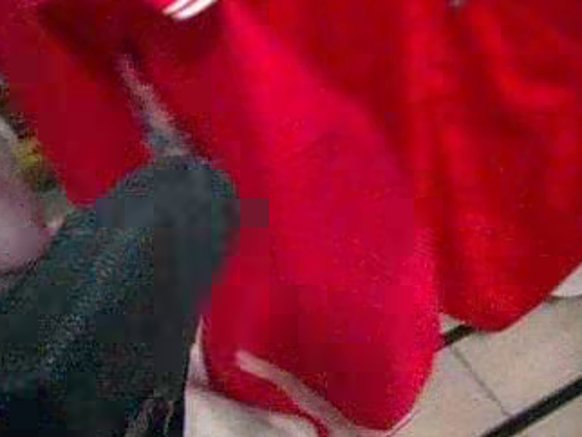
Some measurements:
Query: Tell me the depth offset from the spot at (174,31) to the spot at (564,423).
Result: roughly 58.3 cm
